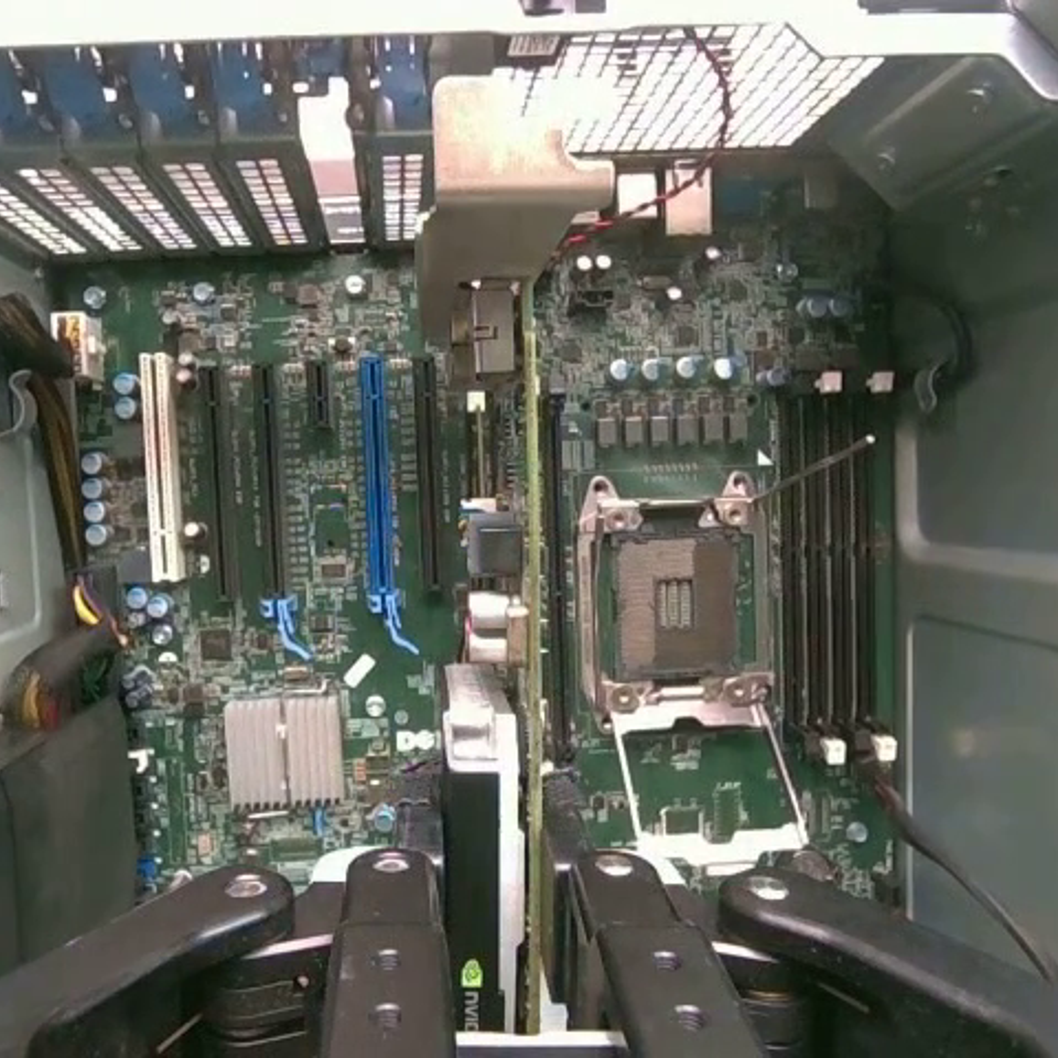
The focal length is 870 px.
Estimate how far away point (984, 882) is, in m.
0.307
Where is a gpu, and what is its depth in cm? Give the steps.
Pixel: (481, 847)
Endpoints: (443, 849), (522, 845)
Apparent span = √((522 − 443)² + (849 − 845)²) = 79 px
Real span ≈ 1.2 cm
Depth = focal length × real span ÷ apparent span = 870 × 1.2 ÷ 79 = 13.2 cm
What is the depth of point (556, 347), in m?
0.341
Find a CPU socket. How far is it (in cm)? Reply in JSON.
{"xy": [675, 596], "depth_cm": 34.7}
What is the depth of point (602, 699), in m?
0.346
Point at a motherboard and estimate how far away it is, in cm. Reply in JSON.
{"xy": [325, 527], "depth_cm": 34.2}
